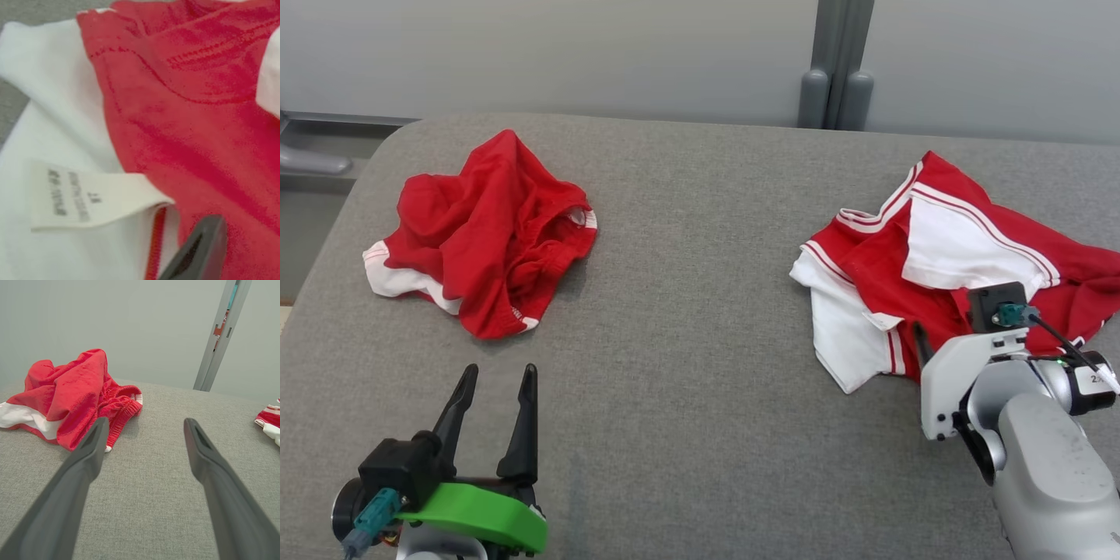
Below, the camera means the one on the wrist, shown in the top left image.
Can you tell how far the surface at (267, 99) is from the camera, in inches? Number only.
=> 5.4
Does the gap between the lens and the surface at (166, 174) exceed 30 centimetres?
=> No.
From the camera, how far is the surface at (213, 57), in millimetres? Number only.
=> 173
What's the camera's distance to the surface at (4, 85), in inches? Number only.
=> 8.4
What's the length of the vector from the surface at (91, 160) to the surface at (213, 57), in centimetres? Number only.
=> 6.4
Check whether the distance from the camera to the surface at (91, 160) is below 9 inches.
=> Yes.
